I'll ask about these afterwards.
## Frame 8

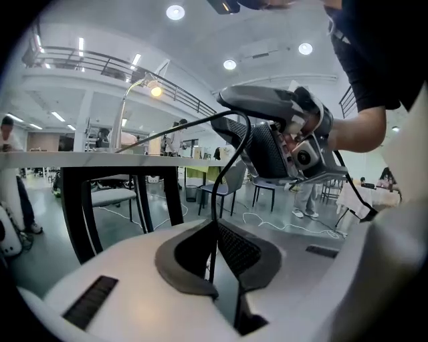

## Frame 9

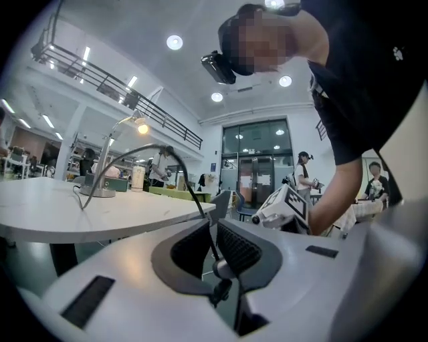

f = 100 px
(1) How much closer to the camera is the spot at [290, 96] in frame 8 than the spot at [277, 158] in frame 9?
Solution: 4.003 meters
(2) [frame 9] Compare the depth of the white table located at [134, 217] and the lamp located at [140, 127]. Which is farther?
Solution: the lamp
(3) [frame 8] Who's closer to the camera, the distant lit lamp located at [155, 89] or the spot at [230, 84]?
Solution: the distant lit lamp located at [155, 89]
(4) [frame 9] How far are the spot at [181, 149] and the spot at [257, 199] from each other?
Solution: 3.889 meters
